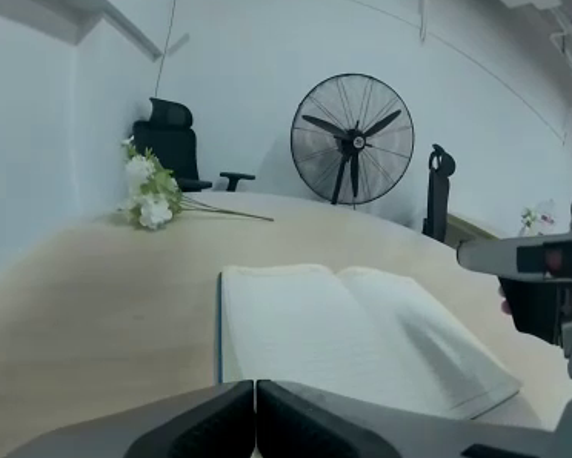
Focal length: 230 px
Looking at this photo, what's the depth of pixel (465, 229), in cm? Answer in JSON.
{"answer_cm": 166}
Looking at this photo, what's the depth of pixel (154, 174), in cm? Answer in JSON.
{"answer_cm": 35}
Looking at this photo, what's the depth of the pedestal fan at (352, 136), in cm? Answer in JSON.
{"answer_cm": 141}
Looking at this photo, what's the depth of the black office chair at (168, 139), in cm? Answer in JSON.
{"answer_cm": 128}
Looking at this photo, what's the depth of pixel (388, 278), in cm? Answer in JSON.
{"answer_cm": 33}
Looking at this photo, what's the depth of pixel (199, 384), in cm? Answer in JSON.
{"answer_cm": 13}
